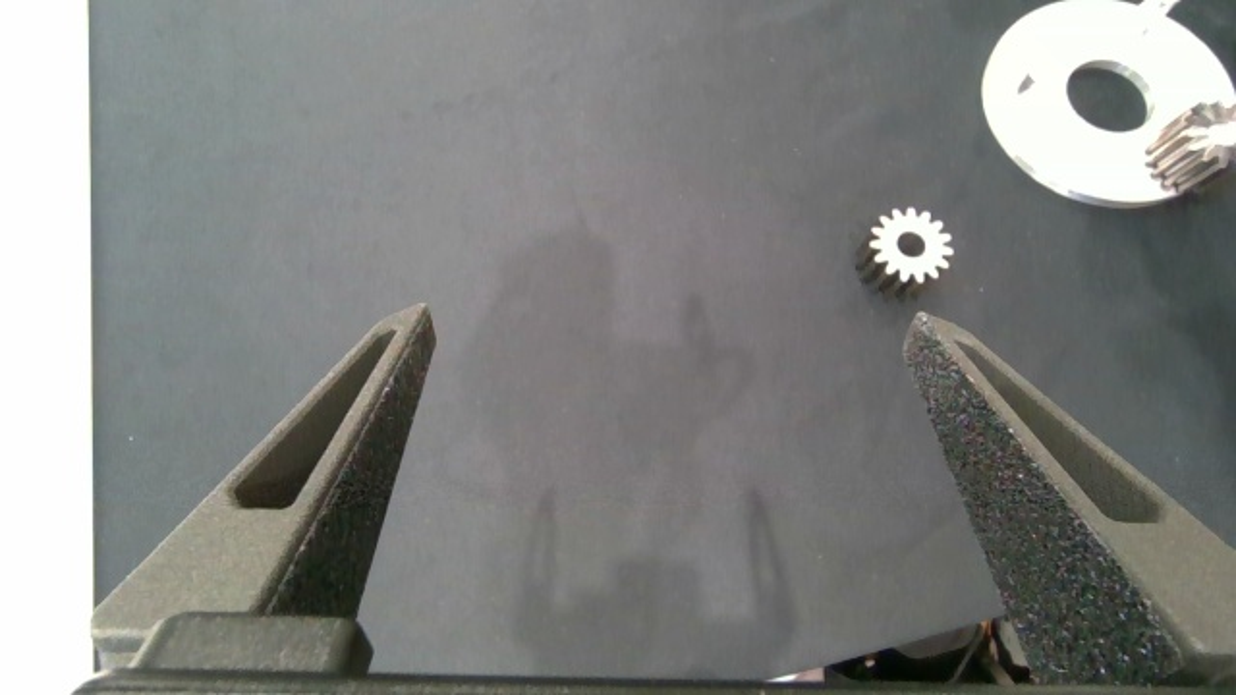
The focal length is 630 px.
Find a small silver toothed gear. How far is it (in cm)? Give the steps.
Position in the image: (902, 253)
Edges: (880, 290), (930, 219)
Size in the image = sqrt((930 - 880)**2 + (290 - 219)**2) = 87 px
Actual size ~ 4.4 cm
Distance = focal length * actual size / size in the image = 630 * 4.4 / 87 = 31.9 cm
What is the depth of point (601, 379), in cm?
33.4
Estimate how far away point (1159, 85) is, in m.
0.368
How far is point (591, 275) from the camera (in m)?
0.350
